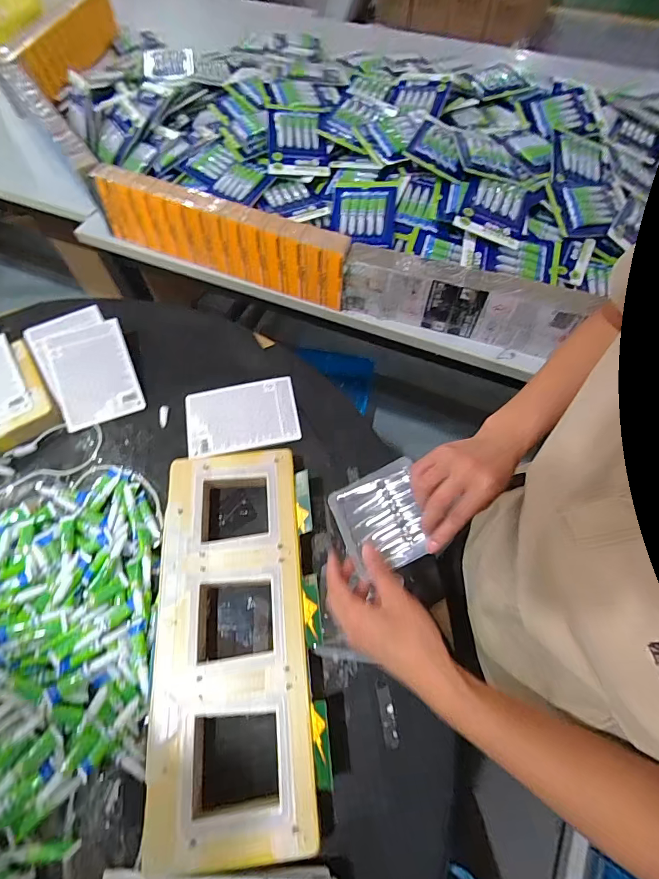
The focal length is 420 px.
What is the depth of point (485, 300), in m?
0.669
